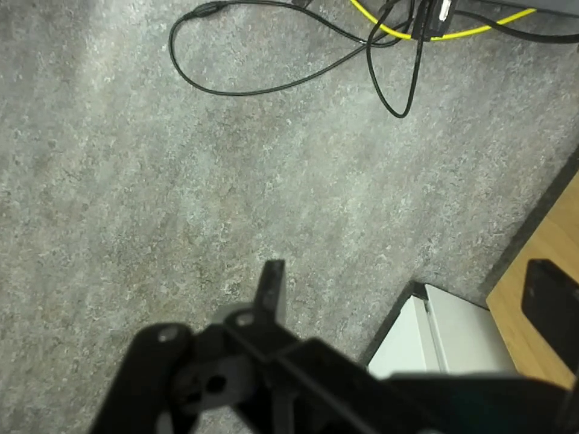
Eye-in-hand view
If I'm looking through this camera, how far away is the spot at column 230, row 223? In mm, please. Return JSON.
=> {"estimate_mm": 1438}
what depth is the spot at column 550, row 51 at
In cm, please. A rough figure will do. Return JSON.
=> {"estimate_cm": 108}
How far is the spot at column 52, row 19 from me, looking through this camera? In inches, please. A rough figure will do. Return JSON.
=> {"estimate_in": 51}
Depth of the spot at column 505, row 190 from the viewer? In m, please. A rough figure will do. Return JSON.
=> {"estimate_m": 1.23}
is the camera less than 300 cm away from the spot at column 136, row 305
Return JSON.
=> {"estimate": true}
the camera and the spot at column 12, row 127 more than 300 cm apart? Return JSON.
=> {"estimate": false}
